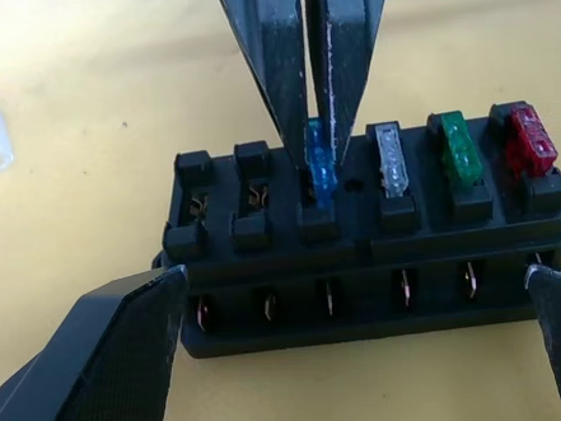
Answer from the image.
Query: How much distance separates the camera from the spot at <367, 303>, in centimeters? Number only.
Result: 11.6
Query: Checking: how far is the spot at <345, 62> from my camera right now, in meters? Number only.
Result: 0.101
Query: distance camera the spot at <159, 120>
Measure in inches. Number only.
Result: 7.6
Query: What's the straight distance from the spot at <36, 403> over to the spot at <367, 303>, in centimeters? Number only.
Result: 7.6
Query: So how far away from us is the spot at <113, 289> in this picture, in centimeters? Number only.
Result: 8.1
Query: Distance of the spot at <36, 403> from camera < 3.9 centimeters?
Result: No
